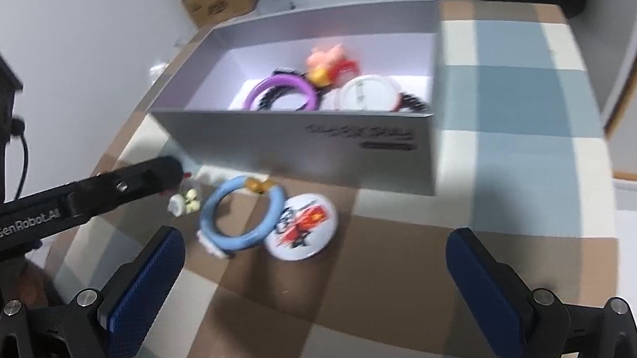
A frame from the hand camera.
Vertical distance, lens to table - 15.1 cm.
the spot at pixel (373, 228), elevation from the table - 0.0 cm.
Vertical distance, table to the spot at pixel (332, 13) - 5.5 cm.
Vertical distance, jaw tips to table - 3.4 cm.
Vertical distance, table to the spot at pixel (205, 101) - 2.3 cm.
